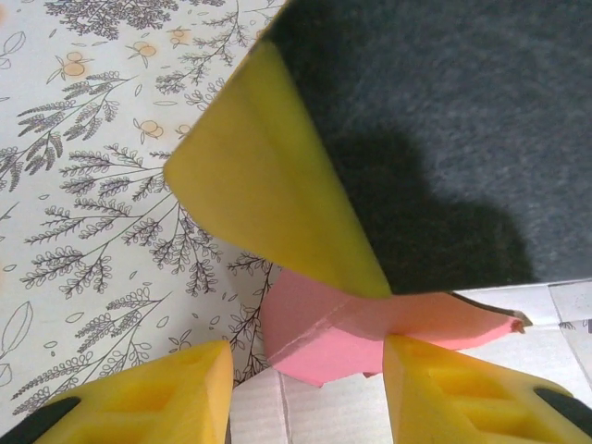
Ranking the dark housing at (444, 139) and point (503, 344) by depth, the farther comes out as point (503, 344).
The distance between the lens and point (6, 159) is 18.1 cm.
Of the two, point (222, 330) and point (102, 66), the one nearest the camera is point (222, 330).
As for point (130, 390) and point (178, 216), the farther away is point (178, 216).
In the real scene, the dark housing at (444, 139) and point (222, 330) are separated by 15.6 cm, point to point.
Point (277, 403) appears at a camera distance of 16.4 cm.
